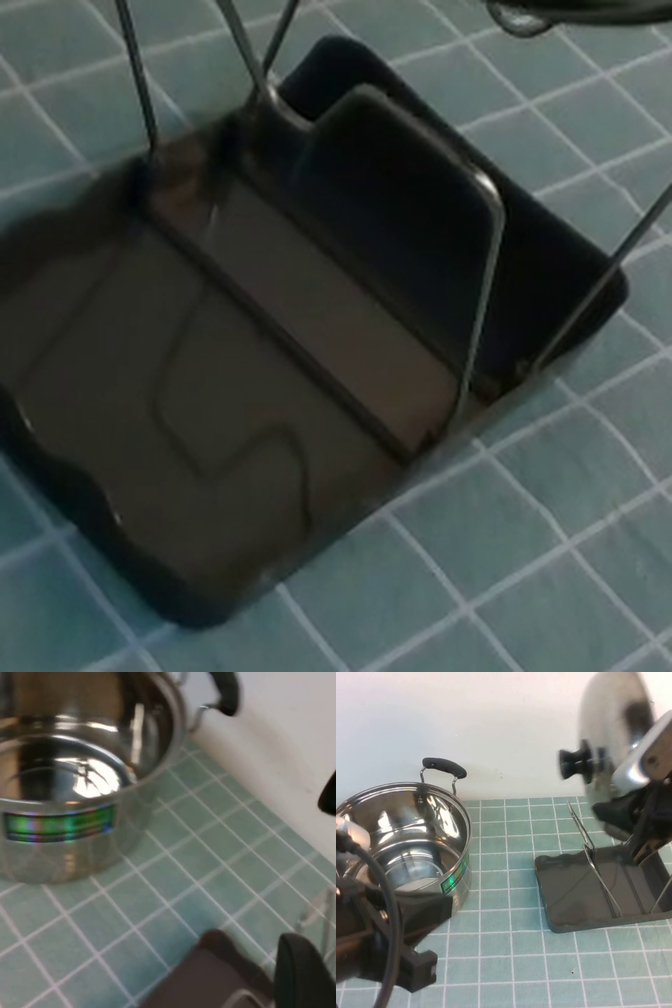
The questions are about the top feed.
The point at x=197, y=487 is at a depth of 467 mm.
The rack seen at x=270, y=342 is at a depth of 518 mm.
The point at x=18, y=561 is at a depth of 431 mm.
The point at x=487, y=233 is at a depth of 575 mm.
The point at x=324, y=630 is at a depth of 446 mm.
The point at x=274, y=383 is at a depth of 506 mm.
